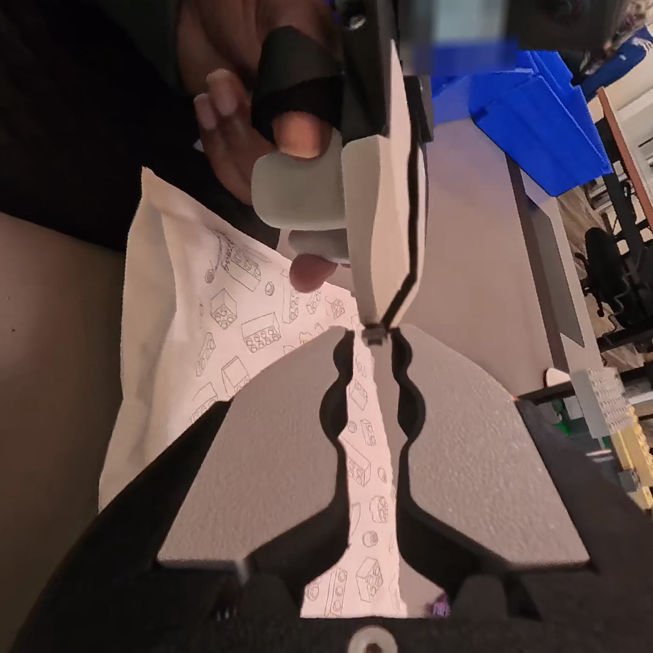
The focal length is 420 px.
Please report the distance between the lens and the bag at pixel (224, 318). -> Around 19.8 cm.
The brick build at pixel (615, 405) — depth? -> Around 29.3 cm.
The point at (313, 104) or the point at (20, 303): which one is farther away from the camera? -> The point at (20, 303).
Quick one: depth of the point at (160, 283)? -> Around 16.1 cm.
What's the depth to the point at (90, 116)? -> Around 20.9 cm.
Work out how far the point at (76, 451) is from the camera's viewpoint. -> Around 16.8 cm.
